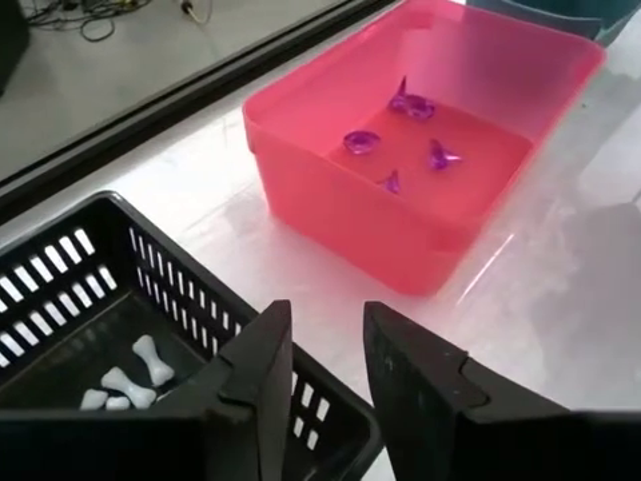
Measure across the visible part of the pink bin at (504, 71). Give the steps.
True span ≈ 13.9 cm
Opposite edges: (326, 51), (511, 183)
Apparent span = √((511 − 326)² + (183 − 51)²) = 227 px
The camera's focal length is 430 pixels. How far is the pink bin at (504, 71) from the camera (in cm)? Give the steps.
Distance from the camera = focal length × true span ÷ apparent span = 430 × 13.9 ÷ 227 = 26.3 cm
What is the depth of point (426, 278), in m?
0.200
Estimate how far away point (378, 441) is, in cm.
12.3
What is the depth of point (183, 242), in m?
0.244
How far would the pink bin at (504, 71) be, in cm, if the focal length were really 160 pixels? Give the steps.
Distance from the camera = focal length × true span ÷ apparent span = 160 × 13.9 ÷ 227 = 9.8 cm
